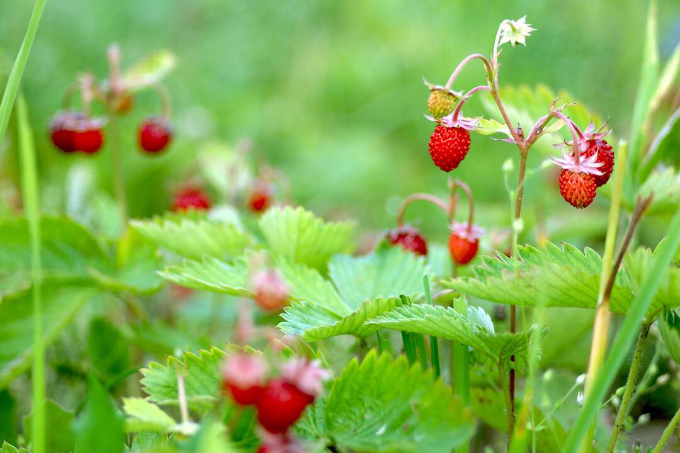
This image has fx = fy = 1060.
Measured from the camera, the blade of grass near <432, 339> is 0.293 m away.
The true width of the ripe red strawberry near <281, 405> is 0.011 m.
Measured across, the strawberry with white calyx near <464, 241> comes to 0.010 m.
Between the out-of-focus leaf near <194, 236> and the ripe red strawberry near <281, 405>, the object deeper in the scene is the out-of-focus leaf.
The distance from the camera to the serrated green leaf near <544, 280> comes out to 0.269 m.
